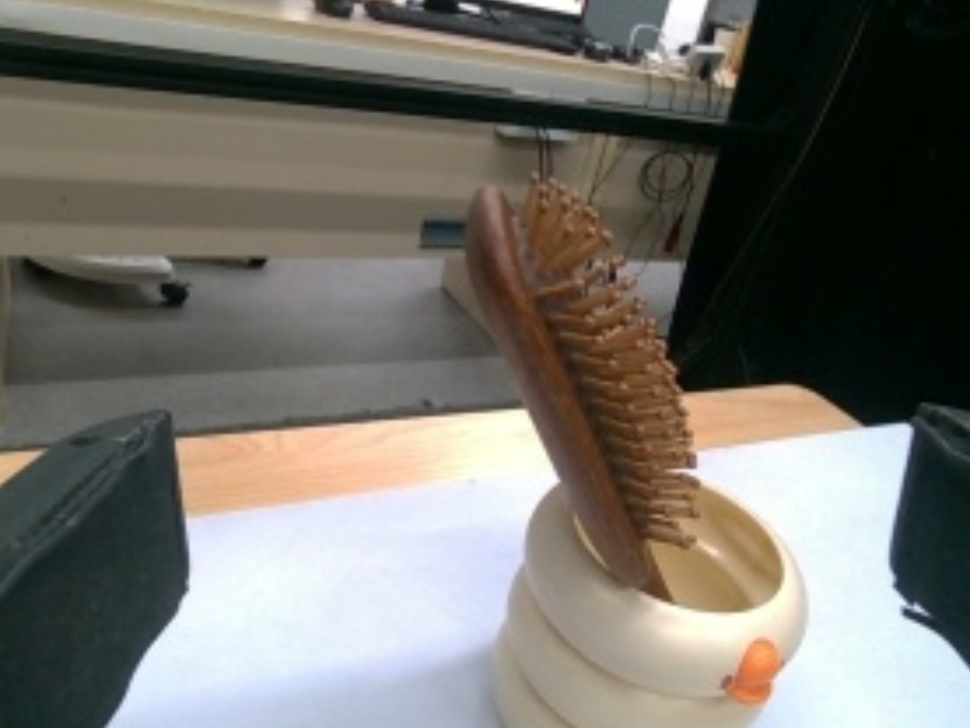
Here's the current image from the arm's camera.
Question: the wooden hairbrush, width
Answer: About 41mm.

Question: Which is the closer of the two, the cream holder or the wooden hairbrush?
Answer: The wooden hairbrush.

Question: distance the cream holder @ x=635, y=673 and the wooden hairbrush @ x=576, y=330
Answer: About 122mm.

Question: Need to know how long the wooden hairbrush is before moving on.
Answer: About 104mm.

